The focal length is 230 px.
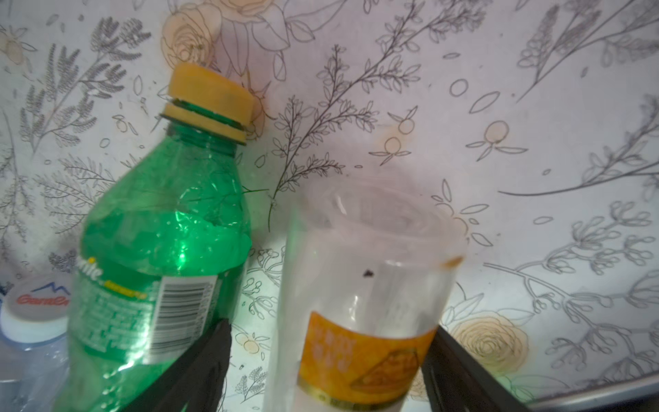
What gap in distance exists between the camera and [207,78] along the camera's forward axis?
0.088 meters

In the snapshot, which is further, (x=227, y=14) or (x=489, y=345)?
(x=489, y=345)

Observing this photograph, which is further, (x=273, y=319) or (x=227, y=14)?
(x=273, y=319)

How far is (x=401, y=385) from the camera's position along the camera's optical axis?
0.072 metres

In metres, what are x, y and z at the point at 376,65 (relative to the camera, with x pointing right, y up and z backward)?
(0.021, 0.053, -0.095)

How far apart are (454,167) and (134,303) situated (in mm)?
130

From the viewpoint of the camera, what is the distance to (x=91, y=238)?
79 millimetres

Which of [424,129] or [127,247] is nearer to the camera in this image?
[127,247]

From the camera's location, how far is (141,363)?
3.12 inches

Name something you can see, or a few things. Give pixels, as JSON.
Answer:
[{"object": "white-capped bottle", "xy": [32, 314]}, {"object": "clear orange-labelled bottle", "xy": [359, 285]}]

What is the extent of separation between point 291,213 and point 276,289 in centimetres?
4.7

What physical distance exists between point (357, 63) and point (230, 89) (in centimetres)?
5.3

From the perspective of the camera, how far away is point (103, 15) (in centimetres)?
11.0

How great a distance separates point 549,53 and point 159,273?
0.157 meters

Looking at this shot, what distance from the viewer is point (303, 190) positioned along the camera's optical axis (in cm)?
11.6

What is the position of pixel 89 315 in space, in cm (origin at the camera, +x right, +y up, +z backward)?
(-7.9, -3.5, -7.7)

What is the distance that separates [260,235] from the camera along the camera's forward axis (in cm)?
12.7

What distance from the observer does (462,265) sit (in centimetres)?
11.2
